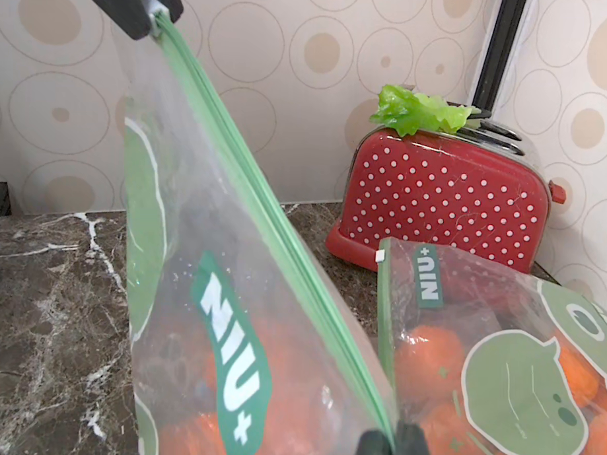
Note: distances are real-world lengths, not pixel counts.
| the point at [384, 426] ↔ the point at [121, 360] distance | 16.2 in |
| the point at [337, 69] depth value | 27.4 in |
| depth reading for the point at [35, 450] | 15.1 in |
